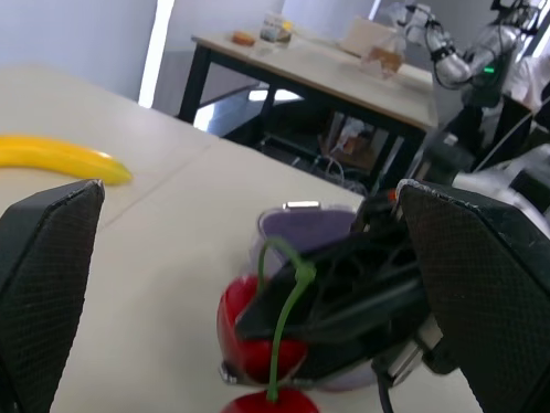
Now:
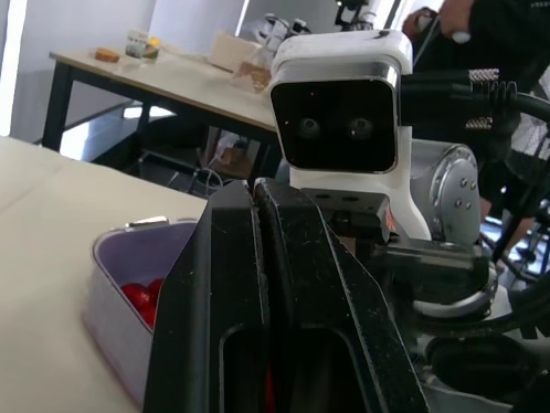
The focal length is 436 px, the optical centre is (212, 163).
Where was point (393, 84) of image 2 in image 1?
out of view
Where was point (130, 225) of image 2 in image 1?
[287, 207]
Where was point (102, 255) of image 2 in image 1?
[265, 230]
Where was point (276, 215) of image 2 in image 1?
on the gripper
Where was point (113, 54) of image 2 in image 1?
[249, 38]
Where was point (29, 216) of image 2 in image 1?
[188, 188]
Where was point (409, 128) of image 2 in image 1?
out of view
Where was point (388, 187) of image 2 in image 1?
out of view
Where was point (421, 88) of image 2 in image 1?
moved
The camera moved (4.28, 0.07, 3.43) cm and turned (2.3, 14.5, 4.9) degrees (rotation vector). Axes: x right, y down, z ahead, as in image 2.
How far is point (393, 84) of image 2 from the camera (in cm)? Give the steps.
In image 1: out of view, so can't triangulate
Estimated depth ≈ 13.7 cm
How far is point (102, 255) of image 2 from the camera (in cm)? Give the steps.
In image 1: (265, 230)
Lens distortion: small
With the camera's turn undone = (265, 230) rotated by (-2.3, -14.5, -4.9) degrees = (161, 248)
Parallax in x = 161 − 102 = 59 px
Pixels from centre = 161 − 212 = -51 px
Depth = (focal length × move right − pixels from centre × move ahead) ÷ parallax = (436 × 4.28 − (-51) × 3.43) ÷ 59 = (1866.08 − (-174.93)) ÷ 59 = 2041.01 ÷ 59 = 34.6 cm
